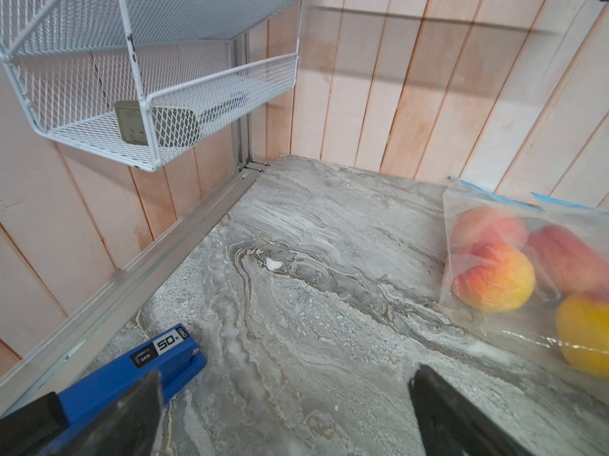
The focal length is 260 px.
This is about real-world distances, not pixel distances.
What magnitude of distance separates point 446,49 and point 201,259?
432mm

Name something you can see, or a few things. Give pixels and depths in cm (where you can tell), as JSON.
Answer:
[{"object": "bag", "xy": [550, 291], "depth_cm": 25.1}, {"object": "stapler", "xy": [149, 367]}]

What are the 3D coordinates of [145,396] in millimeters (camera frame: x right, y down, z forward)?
(-51, 51, 78)

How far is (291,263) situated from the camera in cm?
30.7

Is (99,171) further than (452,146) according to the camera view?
No

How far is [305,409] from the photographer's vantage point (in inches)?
7.60

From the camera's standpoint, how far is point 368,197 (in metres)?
0.442

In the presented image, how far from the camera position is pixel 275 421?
0.604 feet

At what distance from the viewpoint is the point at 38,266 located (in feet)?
0.802

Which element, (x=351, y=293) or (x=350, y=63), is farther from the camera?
(x=350, y=63)

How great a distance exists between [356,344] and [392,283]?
8.9 centimetres

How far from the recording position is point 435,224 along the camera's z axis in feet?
1.300

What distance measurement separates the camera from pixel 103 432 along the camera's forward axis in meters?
0.061

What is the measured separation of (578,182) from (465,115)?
0.207 meters

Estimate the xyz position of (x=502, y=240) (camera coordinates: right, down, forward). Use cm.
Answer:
(20.0, 1.2, 27.2)

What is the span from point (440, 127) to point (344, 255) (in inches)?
10.71

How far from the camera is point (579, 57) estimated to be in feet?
1.180
